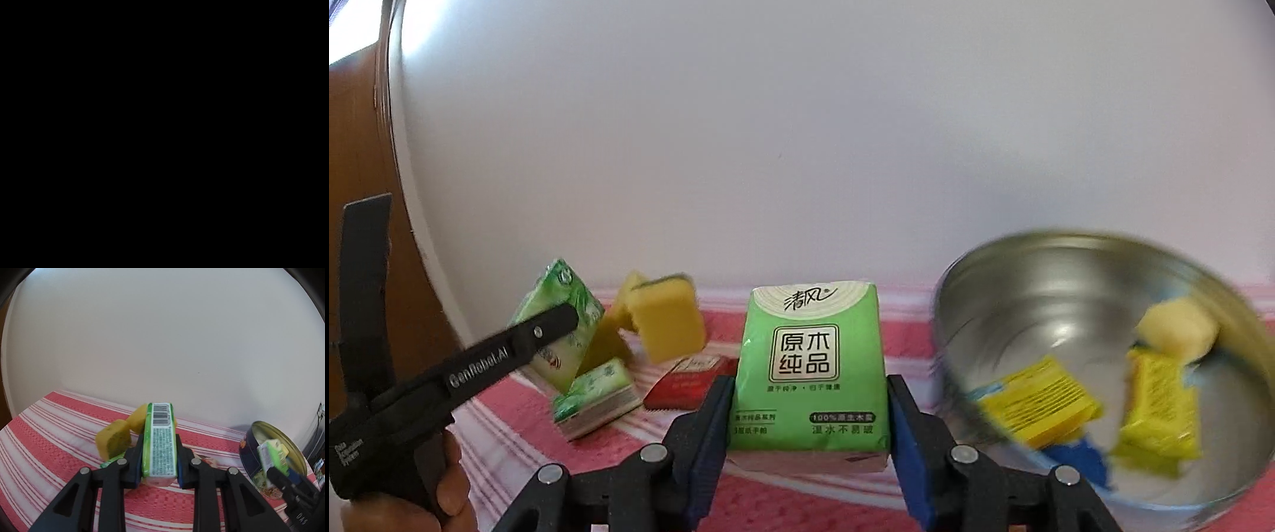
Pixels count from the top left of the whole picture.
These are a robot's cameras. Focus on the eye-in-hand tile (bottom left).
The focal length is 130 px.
Prompt: will need to grip the green tissue pack near [160, 428], how wide is it
(Unit: centimetres)
Response: 2.7 centimetres

